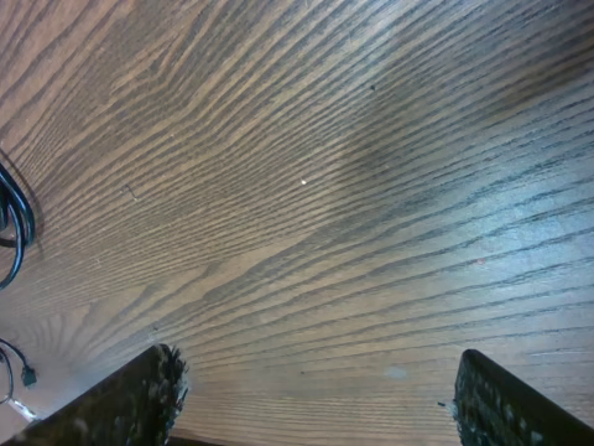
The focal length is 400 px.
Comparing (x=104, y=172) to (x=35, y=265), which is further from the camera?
(x=35, y=265)

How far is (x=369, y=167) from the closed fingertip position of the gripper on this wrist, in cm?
7.5

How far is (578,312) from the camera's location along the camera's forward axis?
13.7 cm

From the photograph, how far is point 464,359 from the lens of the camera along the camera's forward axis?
8.8 cm

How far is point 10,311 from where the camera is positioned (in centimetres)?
47.8

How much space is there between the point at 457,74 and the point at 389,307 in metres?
0.11

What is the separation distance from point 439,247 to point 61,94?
18.8 cm

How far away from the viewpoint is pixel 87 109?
0.641 feet

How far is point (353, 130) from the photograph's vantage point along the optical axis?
13.7 cm

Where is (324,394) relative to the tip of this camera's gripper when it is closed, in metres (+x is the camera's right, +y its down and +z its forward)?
(0.012, 0.076, 0.163)

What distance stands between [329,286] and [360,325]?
0.03m

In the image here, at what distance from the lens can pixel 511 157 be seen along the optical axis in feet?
0.38

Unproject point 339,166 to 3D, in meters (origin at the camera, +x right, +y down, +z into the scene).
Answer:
(0.016, -0.021, 0.148)

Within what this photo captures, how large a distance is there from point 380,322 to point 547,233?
0.09m

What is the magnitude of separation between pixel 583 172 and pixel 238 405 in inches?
12.20

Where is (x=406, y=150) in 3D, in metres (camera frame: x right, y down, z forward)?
(0.037, -0.024, 0.132)

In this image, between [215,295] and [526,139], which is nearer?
[526,139]

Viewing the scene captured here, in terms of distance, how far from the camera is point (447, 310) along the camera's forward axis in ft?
0.54

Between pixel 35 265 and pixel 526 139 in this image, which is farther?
pixel 35 265

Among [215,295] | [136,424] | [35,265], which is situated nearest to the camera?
[136,424]

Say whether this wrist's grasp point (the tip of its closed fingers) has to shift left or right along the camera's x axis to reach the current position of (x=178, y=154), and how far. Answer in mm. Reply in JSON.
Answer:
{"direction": "left", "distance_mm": 59}

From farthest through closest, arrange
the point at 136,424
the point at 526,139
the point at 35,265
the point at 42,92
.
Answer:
the point at 35,265 > the point at 42,92 > the point at 526,139 > the point at 136,424

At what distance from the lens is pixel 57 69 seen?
7.41 inches

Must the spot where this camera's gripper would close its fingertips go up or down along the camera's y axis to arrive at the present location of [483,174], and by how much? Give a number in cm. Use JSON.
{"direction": "up", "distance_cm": 5.0}

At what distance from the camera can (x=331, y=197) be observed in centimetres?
15.9

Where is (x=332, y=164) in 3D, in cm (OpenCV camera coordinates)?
(1.3, -2.2, 14.9)

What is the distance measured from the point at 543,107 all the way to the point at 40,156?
0.837 ft
